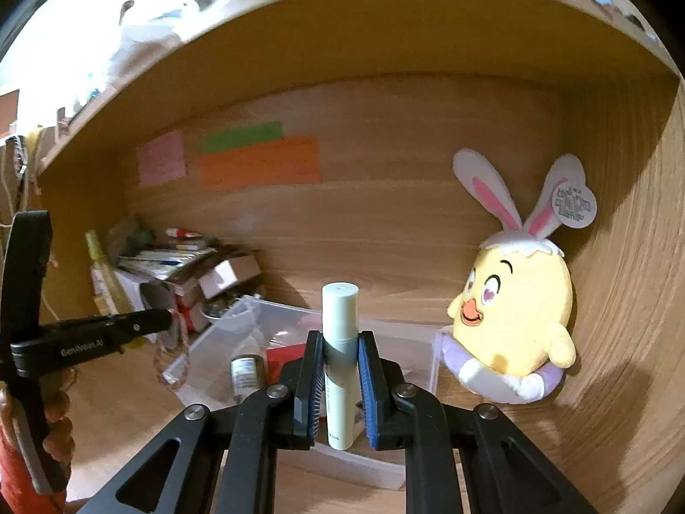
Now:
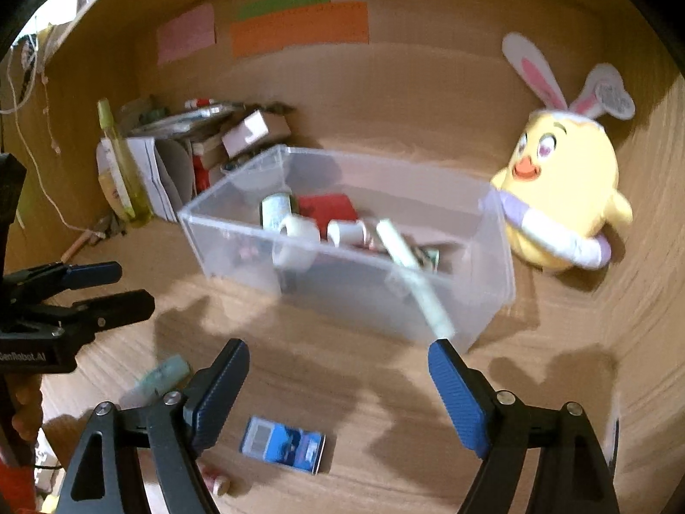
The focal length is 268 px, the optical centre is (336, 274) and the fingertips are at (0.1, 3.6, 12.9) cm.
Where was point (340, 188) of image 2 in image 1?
[303, 339]
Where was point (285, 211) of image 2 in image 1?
[251, 374]
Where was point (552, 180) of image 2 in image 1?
[495, 325]
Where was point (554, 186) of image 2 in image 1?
[497, 331]
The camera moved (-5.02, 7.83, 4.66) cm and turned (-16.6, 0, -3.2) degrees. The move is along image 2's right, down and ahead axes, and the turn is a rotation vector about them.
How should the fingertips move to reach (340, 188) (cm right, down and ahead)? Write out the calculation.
In image 1: (303, 339)
Lens distortion: small
With the camera's turn undone = (303, 339) rotated by (16.6, 0, 3.2) degrees = (303, 258)
Shift in y = 258 - 188 = 70 px
Pixels from centre = 258 - 274 = -16 px
Depth = (focal length * move down - pixels from centre * move ahead) / shift = (268 * 7.83 - (-16) * 4.66) / 70 = (2098.44 - (-74.56)) / 70 = 2173 / 70 = 31.0 cm
Right of the camera ~ 0.4 cm
Down from the camera ~ -10.2 cm
Offset = (right, down, depth) - fingertips = (0.4, -10.2, 31.0) - (0.1, 3.6, 12.9) = (0.3, -13.8, 18.1) cm
Is that point where the fingertips would close? no
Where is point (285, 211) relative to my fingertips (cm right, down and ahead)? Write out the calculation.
In image 1: (251, 374)
Lens distortion: too large to triangulate
Estimated depth ~ 23.5 cm
Right of the camera = (x - centre x) * depth / focal length = (285 - 336) * 23.5 / 268 = -4.5 cm
Down from the camera = (y - centre y) * depth / focal length = (211 - 274) * 23.5 / 268 = -5.5 cm
Offset = (right, down, depth) - fingertips = (-4.5, -5.5, 23.5) - (0.1, 3.6, 12.9) = (-4.6, -9.1, 10.6) cm
Is that point where the fingertips would close? no
